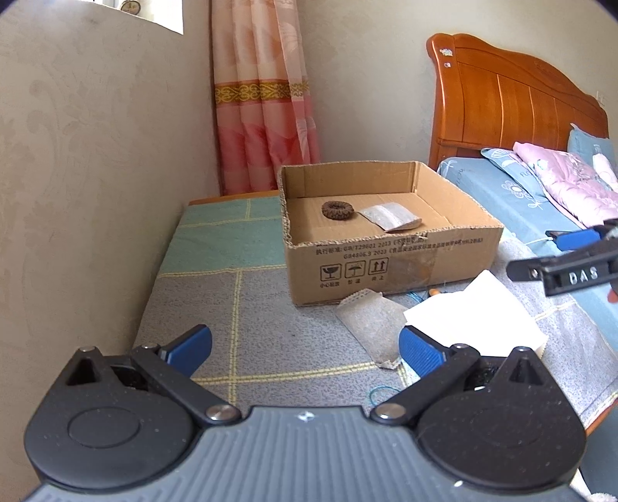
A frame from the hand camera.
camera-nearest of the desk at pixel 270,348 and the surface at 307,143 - the desk at pixel 270,348
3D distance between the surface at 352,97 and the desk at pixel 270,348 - 120 cm
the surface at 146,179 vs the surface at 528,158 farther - the surface at 528,158
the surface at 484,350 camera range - 20 cm
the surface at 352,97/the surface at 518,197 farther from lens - the surface at 352,97
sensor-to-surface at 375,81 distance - 108 cm
